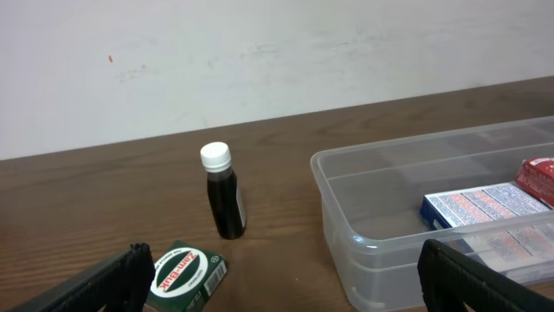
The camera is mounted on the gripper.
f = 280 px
For a straight-on approach to the green Zam-Buk box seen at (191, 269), shift the end effector 8.6 cm to the left and 15.2 cm down.
Along where the gripper points, the separation between its tips and the green Zam-Buk box is 13.0 cm.
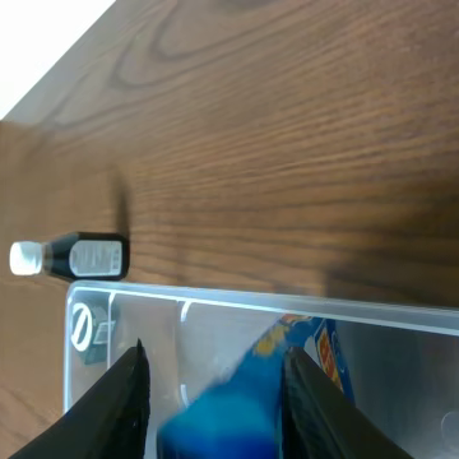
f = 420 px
Along where the gripper points, the separation between its tips and the bottle is 28.4 cm.
